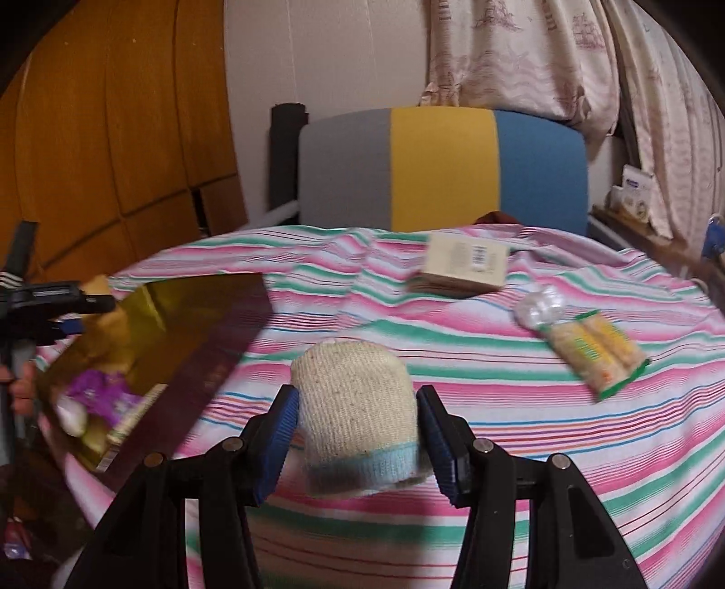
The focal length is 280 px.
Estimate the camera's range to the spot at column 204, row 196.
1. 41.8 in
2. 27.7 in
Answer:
1. 41.8 in
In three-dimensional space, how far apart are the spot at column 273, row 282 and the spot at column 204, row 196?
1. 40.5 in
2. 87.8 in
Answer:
1. 40.5 in
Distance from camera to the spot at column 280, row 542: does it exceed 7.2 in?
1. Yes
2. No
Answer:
2. No
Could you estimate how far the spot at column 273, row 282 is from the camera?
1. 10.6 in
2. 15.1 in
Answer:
2. 15.1 in
